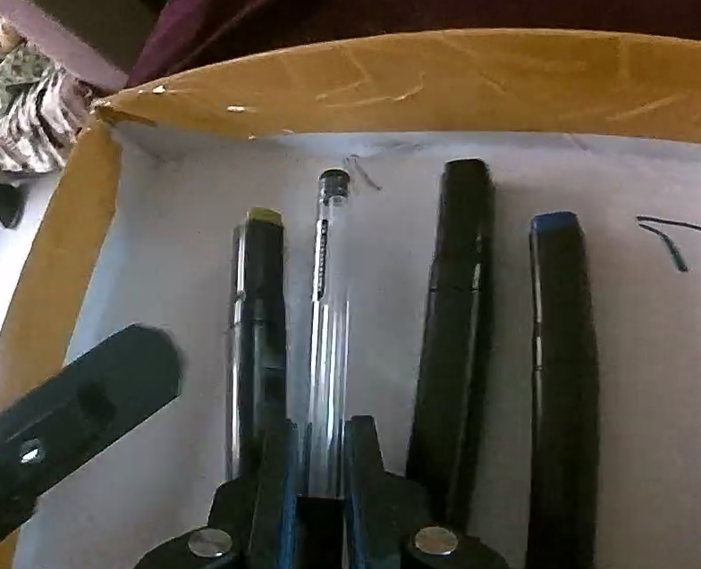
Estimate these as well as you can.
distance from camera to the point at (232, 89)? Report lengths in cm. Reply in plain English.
The estimated depth of the point at (232, 89) from the camera is 16.5 cm.
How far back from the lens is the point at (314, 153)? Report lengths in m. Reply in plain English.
The z-distance from the camera to the point at (314, 153) is 0.175 m.
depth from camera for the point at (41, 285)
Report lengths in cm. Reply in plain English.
The camera is separated from the point at (41, 285) by 18.9 cm.
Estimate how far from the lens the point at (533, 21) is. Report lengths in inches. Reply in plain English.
The point at (533, 21) lies at roughly 6.2 in from the camera.
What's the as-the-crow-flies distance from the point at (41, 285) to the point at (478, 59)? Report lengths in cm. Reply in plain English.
The distance from the point at (41, 285) to the point at (478, 59) is 17.3 cm.
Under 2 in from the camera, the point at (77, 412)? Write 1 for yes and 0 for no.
0
